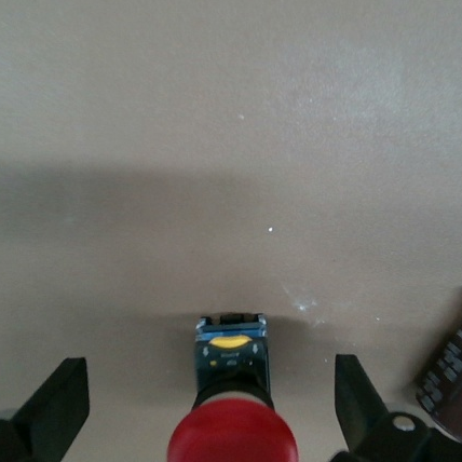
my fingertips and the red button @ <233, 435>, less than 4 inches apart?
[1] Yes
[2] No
[1] Yes

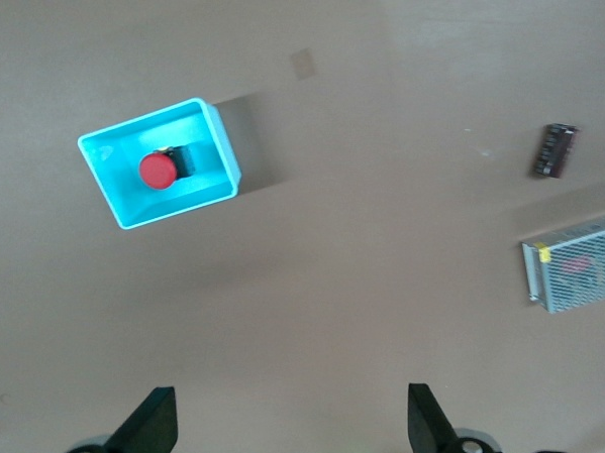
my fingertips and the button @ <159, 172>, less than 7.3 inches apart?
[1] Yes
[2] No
[2] No

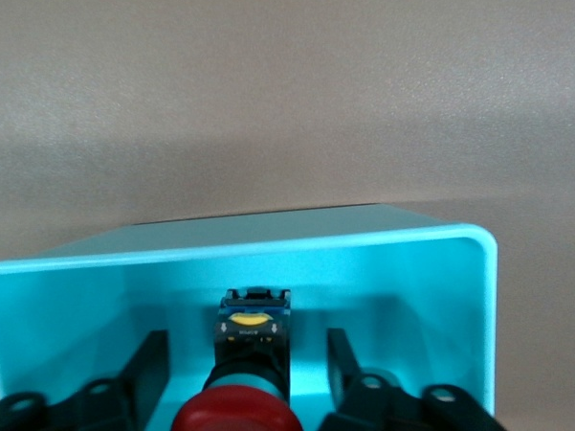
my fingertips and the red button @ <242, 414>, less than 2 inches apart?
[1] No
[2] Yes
[1] No

